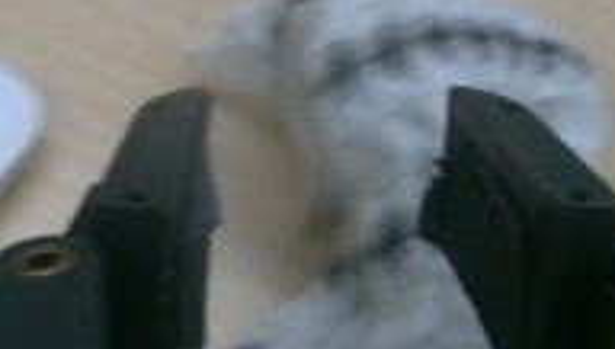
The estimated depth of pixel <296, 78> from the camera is 15.2 cm.
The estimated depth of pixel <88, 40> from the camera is 20.0 cm.
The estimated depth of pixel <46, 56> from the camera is 19.4 cm.
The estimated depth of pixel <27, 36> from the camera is 19.6 cm.
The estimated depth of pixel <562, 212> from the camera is 7.1 cm.
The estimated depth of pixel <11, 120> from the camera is 16.8 cm.
